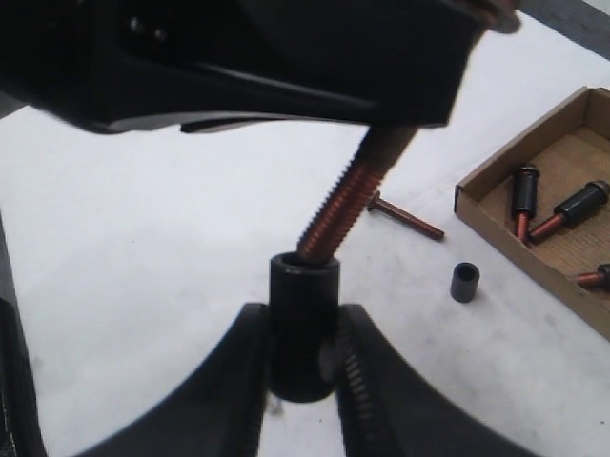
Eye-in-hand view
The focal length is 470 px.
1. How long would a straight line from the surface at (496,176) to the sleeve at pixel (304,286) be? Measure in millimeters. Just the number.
324
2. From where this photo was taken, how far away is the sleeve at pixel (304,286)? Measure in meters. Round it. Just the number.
0.11
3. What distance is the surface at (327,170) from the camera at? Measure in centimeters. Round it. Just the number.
45
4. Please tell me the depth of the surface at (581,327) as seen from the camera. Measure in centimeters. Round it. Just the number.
33
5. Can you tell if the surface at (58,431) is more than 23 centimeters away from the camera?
Yep
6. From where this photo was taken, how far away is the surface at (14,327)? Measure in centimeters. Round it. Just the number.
41
